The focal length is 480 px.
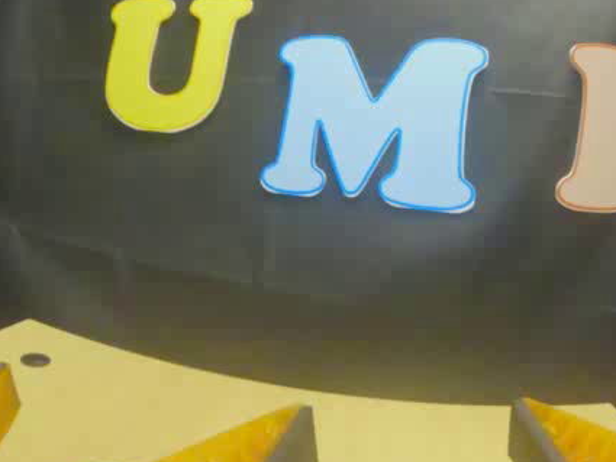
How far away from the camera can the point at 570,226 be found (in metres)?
0.64

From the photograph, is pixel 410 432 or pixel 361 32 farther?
pixel 361 32

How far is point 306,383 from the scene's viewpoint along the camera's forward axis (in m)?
0.82

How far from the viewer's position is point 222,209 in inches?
32.66

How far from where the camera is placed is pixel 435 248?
2.332 feet

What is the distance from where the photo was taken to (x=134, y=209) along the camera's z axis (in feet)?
2.86

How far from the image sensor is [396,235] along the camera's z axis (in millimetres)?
731

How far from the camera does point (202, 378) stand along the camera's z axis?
2.530ft

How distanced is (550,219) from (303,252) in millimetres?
410

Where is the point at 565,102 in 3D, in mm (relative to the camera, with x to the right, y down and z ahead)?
(399, -231, 622)

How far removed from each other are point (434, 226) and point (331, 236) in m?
0.17

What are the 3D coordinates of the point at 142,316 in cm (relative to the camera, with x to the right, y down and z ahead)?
(-34.3, 19.6, 89.5)

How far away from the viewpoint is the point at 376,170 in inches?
28.92

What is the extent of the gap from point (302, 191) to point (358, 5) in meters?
0.38

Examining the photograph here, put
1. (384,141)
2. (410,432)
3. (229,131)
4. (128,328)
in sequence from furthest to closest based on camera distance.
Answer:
(128,328) → (229,131) → (384,141) → (410,432)

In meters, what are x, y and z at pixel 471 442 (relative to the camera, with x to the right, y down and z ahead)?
(0.221, 0.360, 0.590)

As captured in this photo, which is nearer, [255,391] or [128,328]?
[255,391]

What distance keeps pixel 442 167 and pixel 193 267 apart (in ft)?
1.62

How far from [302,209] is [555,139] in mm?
435

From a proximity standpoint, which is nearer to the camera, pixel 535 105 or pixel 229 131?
pixel 535 105

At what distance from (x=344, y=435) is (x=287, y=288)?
30.1cm

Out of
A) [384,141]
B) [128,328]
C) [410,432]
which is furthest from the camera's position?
[128,328]

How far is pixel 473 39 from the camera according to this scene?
0.66 meters
